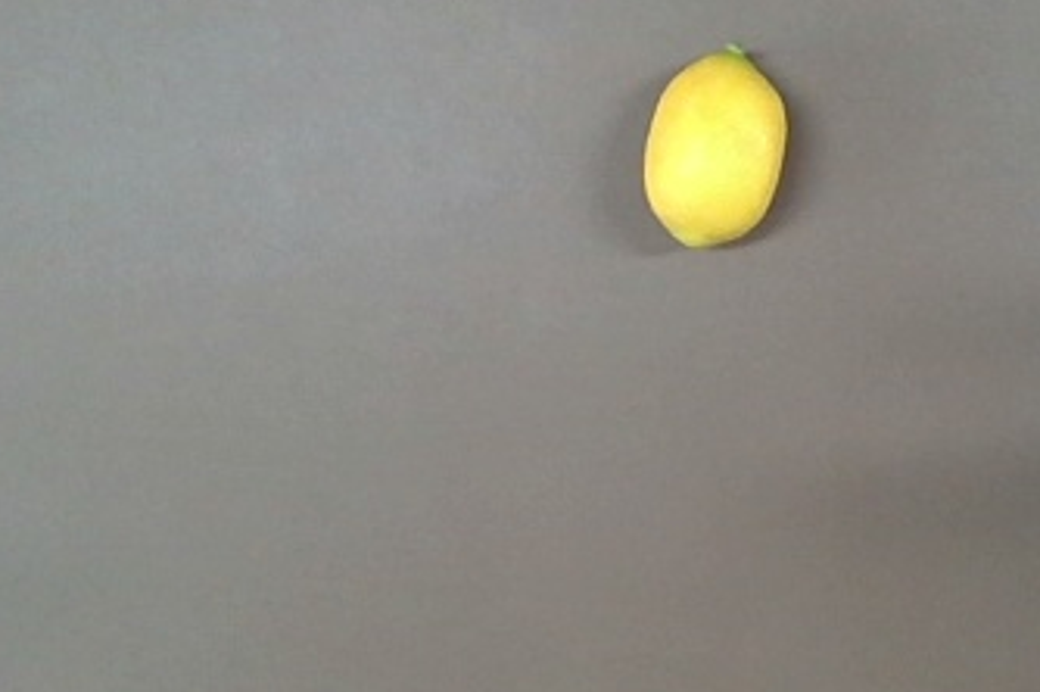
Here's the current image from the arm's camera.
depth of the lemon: 52.7 centimeters
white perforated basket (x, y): no white perforated basket in view
